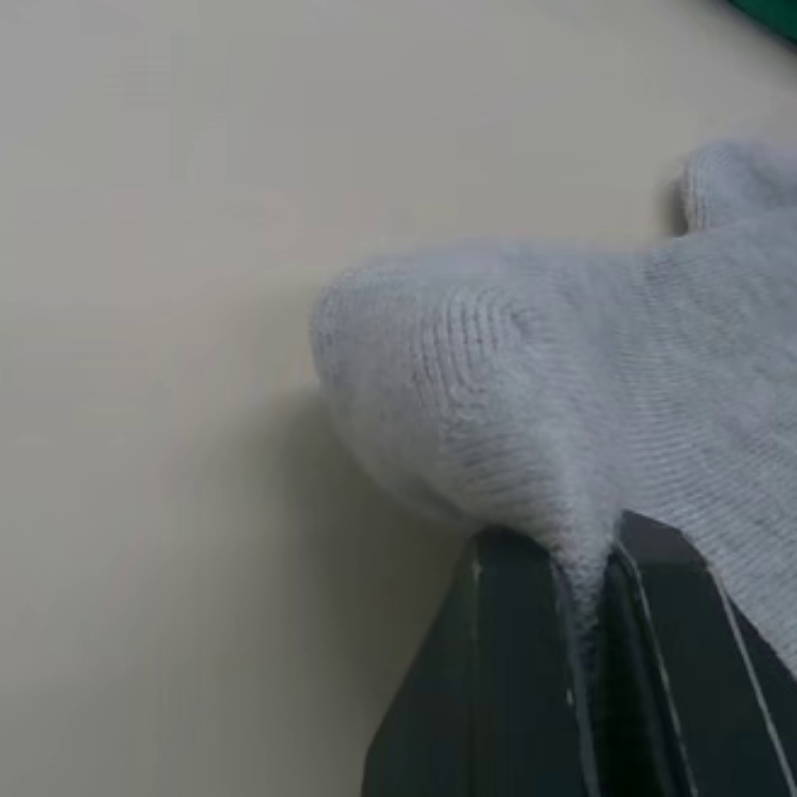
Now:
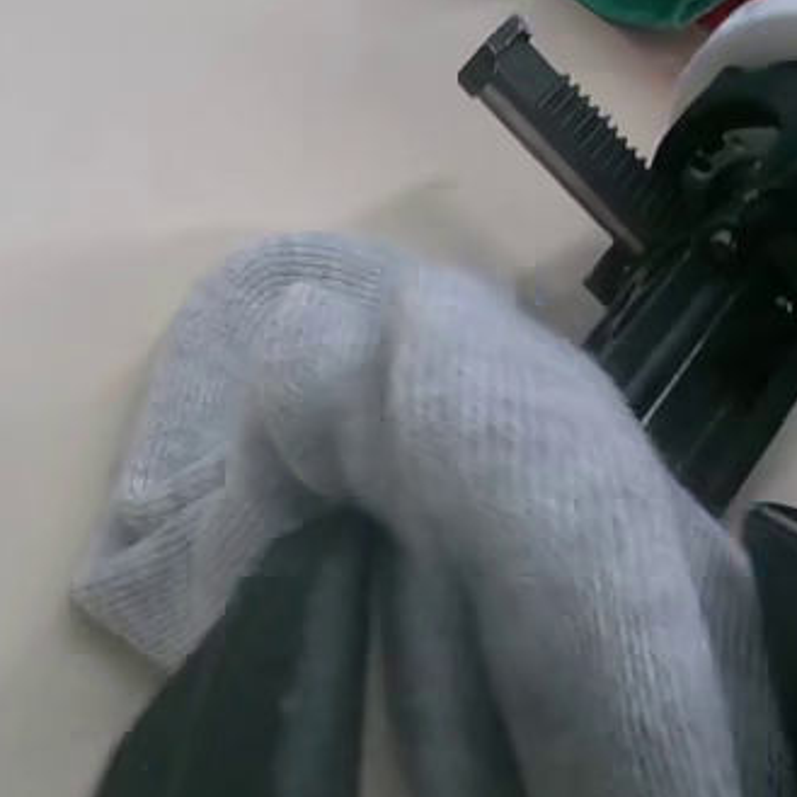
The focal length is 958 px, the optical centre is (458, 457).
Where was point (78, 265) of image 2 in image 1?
[582, 172]
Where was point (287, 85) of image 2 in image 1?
[707, 116]
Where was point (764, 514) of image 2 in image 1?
on the gripper
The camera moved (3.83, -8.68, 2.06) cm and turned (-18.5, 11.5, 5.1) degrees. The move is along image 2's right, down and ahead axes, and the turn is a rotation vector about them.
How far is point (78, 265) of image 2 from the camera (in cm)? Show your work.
Match in image 1: (582, 172)
Lens distortion: small
With the camera's turn undone = (582, 172) rotated by (18.5, -11.5, -5.1) degrees = (346, -217)
Disparity in y = -217 − 265 = -482 px
Pixels from centre = -217 − 457 = -674 px
Depth = (focal length × move down − pixels from centre × move ahead) / disparity = (958 × (-8.68) − (-674) × 2.06) / (-482) = (-8315.44 − (-1388.44)) / (-482) = -6927 / (-482) = 14.4 cm
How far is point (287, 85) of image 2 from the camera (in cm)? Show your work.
Match in image 1: (707, 116)
Lens distortion: small
With the camera's turn undone = (707, 116) rotated by (18.5, -11.5, -5.1) degrees = (485, -292)
Disparity in y = -292 − 85 = -377 px
Pixels from centre = -292 − 457 = -749 px
Depth = (focal length × move down − pixels from centre × move ahead) / disparity = (958 × (-8.68) − (-749) × 2.06) / (-377) = (-8315.44 − (-1542.94)) / (-377) = -6772.5 / (-377) = 18.0 cm
